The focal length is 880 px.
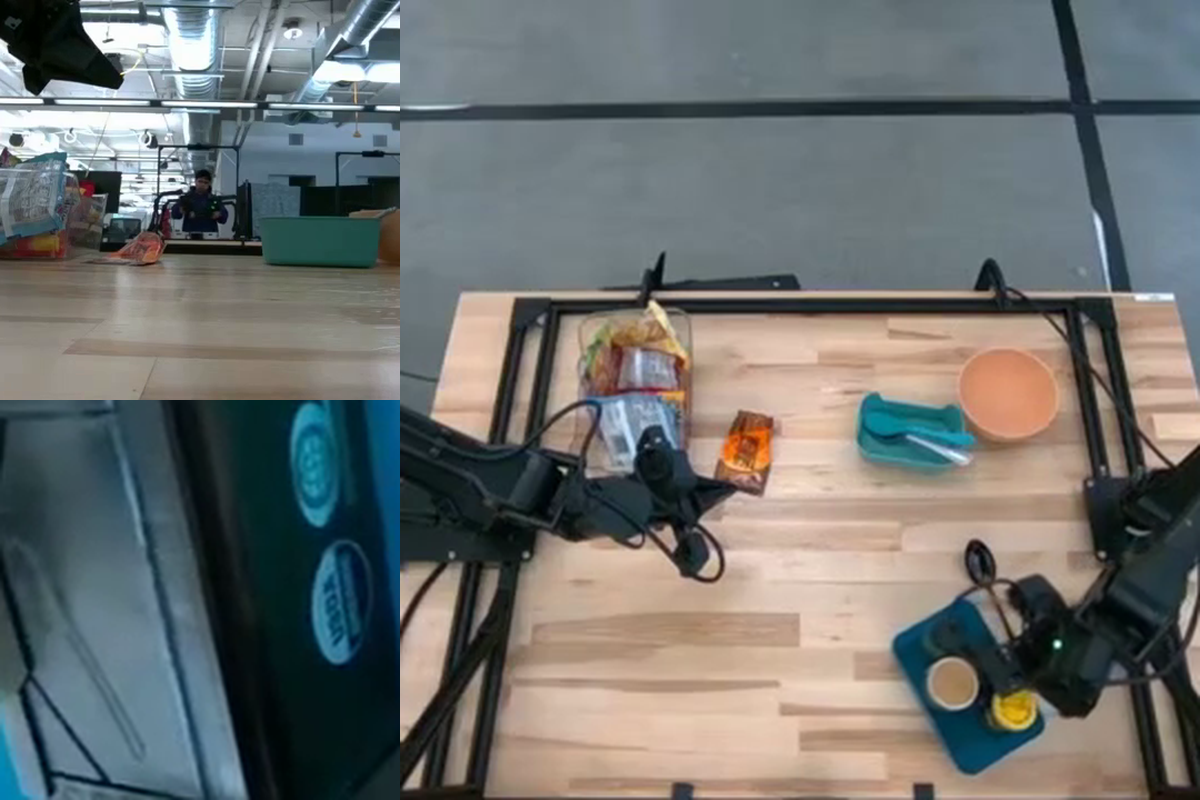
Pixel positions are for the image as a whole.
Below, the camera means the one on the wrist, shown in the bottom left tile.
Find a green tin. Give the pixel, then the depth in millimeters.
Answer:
(225, 541), 90 millimeters

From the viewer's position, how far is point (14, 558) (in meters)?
0.103

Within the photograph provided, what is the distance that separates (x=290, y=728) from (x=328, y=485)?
27 millimetres

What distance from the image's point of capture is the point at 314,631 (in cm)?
10.0

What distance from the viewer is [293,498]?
9.5cm

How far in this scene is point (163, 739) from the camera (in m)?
0.102

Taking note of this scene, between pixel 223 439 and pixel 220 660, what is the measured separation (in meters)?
0.023

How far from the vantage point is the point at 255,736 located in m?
0.096

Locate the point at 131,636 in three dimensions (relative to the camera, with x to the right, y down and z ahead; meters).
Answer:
(-0.007, 0.004, 0.099)

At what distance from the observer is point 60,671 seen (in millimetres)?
107

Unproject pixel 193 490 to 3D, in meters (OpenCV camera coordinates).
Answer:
(0.000, -0.011, 0.088)

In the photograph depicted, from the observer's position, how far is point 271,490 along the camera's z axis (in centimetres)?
9.2

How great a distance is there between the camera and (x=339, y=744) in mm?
105
